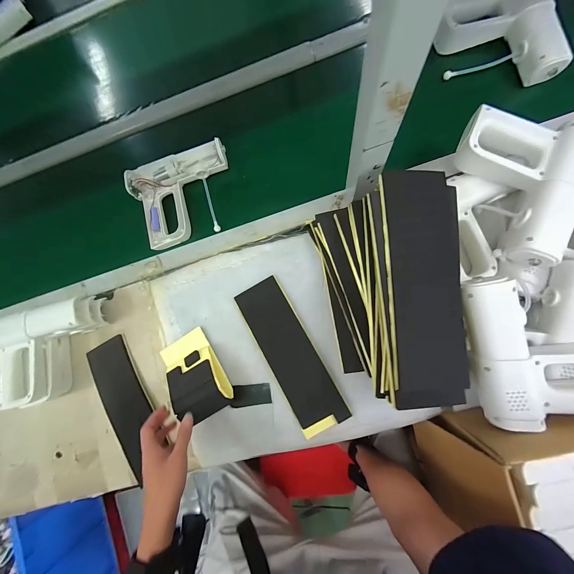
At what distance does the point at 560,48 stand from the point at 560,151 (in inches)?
9.17

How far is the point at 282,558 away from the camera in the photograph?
0.463 metres

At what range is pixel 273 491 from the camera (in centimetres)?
70.3

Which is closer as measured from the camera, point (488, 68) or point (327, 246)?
point (327, 246)

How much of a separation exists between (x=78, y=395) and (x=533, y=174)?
0.929m

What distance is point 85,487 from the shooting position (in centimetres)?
54.7

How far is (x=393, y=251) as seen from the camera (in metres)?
0.399

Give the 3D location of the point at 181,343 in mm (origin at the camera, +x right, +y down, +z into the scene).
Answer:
(-210, 112, 519)

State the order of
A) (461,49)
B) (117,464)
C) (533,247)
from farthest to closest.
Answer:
1. (117,464)
2. (461,49)
3. (533,247)

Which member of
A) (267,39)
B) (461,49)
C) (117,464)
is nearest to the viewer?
(461,49)

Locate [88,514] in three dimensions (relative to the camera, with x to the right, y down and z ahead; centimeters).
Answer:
(-55.3, 63.2, 72.5)

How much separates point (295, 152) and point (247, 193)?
167 millimetres

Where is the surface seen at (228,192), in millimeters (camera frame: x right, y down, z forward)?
(-146, -236, 649)

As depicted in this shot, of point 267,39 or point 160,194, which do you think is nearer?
point 160,194

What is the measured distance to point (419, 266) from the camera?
0.384 m

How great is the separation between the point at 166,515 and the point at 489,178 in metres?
0.690

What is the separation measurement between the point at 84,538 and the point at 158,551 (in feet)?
2.174

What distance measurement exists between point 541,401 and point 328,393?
0.305 meters

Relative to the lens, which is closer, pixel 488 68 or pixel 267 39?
pixel 488 68

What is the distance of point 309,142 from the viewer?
683mm

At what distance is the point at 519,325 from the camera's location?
13.55 inches

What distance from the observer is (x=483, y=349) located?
1.220ft

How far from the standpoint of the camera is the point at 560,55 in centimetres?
45.2
